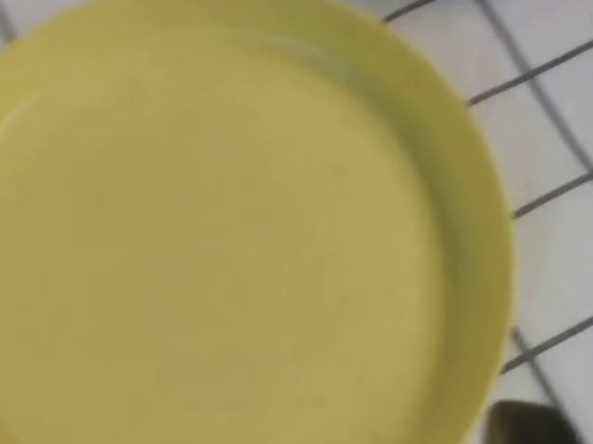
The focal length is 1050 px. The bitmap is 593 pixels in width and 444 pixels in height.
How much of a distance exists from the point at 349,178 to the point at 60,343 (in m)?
0.10

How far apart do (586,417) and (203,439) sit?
0.369ft

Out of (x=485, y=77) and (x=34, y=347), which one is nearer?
(x=34, y=347)

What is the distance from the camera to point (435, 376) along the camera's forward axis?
0.31 meters

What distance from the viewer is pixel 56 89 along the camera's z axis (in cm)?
34.5

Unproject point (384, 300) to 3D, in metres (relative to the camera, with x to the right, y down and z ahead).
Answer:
(0.027, 0.024, 0.320)

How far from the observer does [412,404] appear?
1.013ft

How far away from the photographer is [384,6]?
359 mm

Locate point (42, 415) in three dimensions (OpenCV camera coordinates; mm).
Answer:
(-76, 58, 312)

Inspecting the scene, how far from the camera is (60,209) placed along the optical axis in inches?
13.20

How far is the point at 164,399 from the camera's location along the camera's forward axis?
1.027ft

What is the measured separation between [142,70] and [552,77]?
5.28 inches

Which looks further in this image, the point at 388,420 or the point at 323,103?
the point at 323,103

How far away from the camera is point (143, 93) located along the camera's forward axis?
1.142 ft

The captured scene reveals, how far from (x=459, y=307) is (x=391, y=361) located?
2.6 cm

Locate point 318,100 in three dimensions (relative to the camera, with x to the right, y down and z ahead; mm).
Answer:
(7, -40, 344)

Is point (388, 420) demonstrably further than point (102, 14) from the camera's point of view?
No

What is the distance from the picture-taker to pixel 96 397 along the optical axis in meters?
0.31

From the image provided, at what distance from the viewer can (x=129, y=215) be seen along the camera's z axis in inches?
13.15

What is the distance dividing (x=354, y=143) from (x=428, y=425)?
0.09 meters

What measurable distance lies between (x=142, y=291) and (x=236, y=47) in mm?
88
